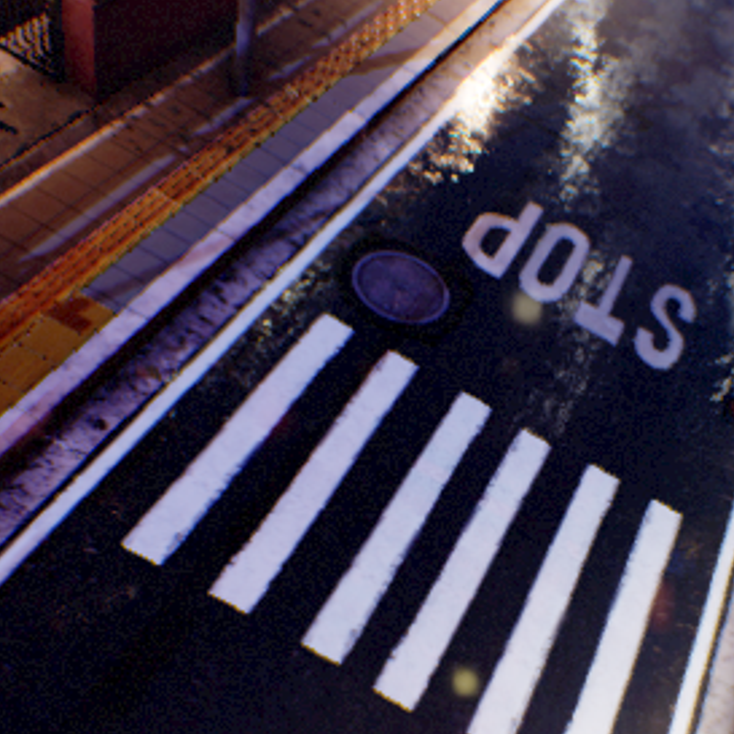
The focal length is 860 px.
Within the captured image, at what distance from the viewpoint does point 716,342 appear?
10049 mm

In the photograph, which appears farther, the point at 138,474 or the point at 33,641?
the point at 138,474

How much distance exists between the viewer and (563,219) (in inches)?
429

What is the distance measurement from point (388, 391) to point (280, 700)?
10.6 ft

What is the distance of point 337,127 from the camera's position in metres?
10.6

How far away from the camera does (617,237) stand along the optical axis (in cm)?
1092

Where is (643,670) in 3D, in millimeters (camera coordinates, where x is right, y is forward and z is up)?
(2400, 6862, -2630)

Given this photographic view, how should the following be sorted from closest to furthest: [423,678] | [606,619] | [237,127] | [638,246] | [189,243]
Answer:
[423,678]
[606,619]
[189,243]
[237,127]
[638,246]

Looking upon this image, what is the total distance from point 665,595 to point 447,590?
213 centimetres

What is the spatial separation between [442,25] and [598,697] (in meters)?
9.50

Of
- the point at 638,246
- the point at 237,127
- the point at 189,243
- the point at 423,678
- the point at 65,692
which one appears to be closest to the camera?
the point at 65,692

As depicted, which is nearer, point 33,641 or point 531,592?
point 33,641

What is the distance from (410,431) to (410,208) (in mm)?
3211

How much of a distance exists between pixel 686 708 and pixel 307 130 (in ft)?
24.1

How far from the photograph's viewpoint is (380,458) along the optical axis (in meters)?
7.81

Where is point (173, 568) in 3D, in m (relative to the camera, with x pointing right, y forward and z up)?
(-1.44, 6.68, -1.59)

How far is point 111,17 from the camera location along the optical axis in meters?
9.23

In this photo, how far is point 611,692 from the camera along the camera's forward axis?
6.67 m

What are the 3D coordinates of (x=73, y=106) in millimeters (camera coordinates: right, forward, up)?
(-2744, 9514, 2402)

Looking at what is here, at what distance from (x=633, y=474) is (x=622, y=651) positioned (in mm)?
2026

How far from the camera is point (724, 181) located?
12.5 m

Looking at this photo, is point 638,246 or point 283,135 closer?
point 283,135

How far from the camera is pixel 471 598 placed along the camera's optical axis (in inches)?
276
